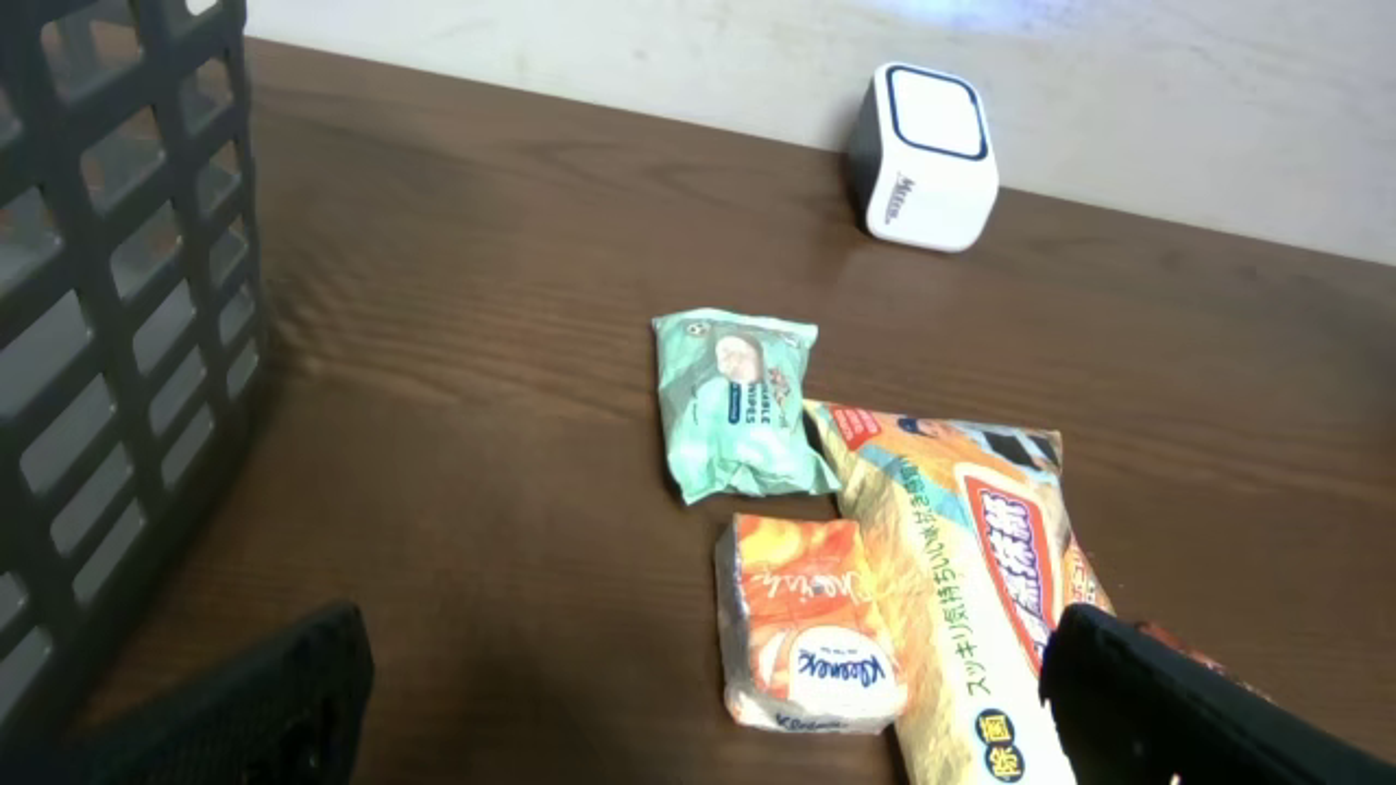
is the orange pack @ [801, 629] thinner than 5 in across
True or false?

true

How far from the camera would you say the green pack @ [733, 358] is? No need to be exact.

32 cm

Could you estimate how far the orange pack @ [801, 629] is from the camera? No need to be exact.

23 cm

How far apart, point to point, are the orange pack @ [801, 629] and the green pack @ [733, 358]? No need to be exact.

13 cm

